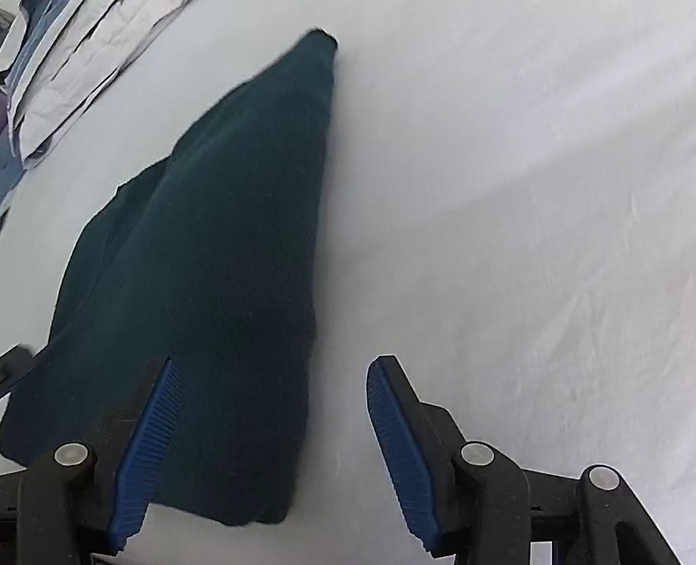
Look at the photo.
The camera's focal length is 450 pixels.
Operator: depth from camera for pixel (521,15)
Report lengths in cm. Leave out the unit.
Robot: 24.4
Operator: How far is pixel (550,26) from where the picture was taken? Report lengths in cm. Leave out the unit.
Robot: 22.6
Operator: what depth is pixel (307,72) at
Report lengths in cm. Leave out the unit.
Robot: 29.6
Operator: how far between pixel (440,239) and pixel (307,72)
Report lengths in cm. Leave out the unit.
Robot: 17.1
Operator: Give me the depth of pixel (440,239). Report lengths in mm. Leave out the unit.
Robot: 210
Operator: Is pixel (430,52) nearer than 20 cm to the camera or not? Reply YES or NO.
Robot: NO
